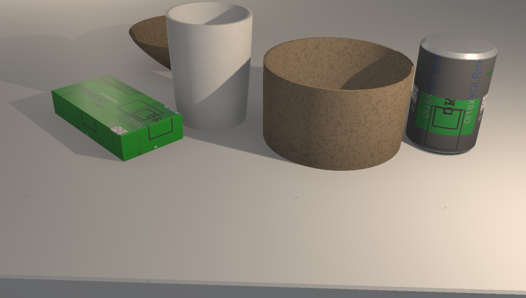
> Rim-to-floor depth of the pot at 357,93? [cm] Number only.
8.3
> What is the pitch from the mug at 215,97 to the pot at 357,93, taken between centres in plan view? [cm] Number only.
14.1
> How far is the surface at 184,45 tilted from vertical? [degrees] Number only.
2
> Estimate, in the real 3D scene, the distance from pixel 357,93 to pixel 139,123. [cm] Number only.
21.9
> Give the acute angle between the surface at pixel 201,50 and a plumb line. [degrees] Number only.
2
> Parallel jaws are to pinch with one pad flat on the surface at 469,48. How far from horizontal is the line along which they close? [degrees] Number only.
90
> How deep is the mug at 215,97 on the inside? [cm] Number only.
11.7
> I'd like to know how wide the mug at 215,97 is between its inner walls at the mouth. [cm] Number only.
8.5
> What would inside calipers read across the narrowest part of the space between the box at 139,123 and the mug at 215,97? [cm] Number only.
1.7
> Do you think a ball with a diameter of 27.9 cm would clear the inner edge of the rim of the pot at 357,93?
nope
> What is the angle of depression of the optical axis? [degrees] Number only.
30
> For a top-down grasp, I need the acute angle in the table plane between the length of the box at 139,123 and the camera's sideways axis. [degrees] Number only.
46
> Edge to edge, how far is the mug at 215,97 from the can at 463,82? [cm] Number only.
17.4
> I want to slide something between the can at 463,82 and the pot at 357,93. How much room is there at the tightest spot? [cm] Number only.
0.5
